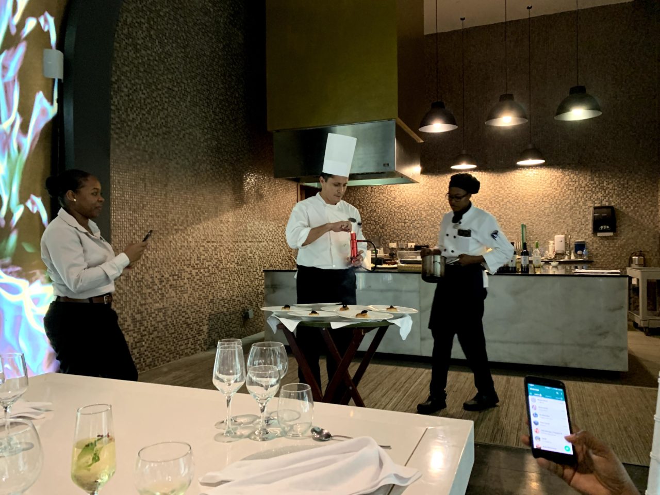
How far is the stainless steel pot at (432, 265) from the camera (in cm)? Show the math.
Opposite edges: (434, 249), (434, 282)
True size ≈ 21.1 cm
Size in the image = 282 - 249 = 33 px
Focal length ≈ 490 px
Distance = focal length · true size / size in the image = 490 · 21.1 / 33 = 313.3 cm
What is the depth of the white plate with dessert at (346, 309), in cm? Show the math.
Opposite edges: (320, 307), (370, 310)
True size ≈ 25.7 cm
Size in the image = √((370 - 320)² + (310 - 307)²) = 50 px
Distance = focal length · true size / size in the image = 490 · 25.7 / 50 = 251.9 cm
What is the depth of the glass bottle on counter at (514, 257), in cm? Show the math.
Opposite edges: (513, 241), (512, 273)
True size ≈ 27.4 cm
Size in the image = √((513 - 512)² + (273 - 241)²) = 32 px
Distance = focal length · true size / size in the image = 490 · 27.4 / 32 = 419.6 cm
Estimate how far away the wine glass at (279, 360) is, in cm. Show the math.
Opposite edges: (267, 341), (267, 424)
True size ≈ 18.7 cm
Size in the image = 424 - 341 = 83 px
Distance = focal length · true size / size in the image = 490 · 18.7 / 83 = 110.4 cm
